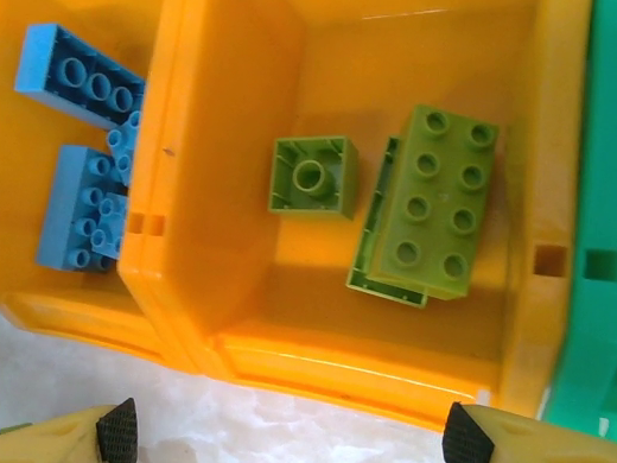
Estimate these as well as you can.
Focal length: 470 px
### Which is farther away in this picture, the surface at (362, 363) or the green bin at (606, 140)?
The surface at (362, 363).

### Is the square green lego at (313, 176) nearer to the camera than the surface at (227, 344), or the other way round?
The surface at (227, 344).

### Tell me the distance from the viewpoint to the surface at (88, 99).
0.226 m.

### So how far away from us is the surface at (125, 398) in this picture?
0.240 m.

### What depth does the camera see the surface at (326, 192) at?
0.194 m.

